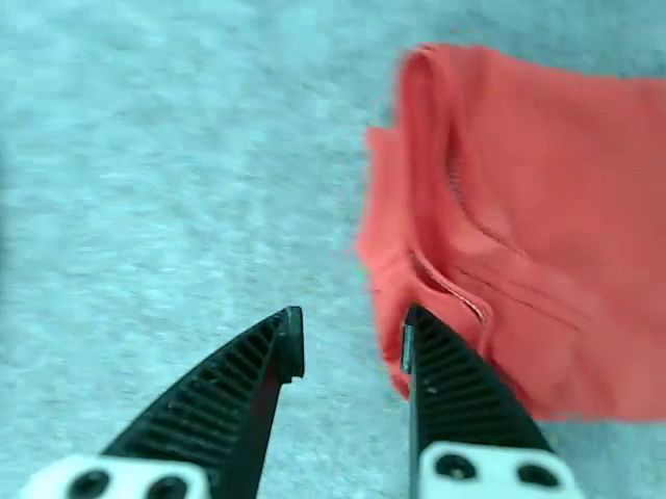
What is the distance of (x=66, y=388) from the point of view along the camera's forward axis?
0.845 ft

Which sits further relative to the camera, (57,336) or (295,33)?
(57,336)

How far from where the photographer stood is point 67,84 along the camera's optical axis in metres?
0.203

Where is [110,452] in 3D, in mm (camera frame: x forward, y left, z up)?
(80, 35, -35)

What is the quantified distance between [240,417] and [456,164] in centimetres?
14.1

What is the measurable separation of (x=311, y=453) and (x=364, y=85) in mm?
198

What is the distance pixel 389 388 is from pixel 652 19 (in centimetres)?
20.1

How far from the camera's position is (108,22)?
0.194 metres

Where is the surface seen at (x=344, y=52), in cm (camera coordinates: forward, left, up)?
(19.5, -1.0, 7.9)

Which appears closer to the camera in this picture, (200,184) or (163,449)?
(163,449)

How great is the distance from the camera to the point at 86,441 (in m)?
0.269

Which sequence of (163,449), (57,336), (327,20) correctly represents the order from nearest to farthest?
(163,449)
(327,20)
(57,336)

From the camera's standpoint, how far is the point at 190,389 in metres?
0.098

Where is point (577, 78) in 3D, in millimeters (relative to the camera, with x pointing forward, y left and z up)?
(193, -105, 68)

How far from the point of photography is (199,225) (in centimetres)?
22.3

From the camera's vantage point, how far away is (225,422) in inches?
3.53

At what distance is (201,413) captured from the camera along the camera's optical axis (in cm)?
9.1

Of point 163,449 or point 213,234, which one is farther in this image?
point 213,234

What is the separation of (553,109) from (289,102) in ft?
0.349

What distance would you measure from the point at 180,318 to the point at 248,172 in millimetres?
85

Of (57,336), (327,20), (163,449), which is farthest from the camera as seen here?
(57,336)

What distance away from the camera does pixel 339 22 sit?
0.191m
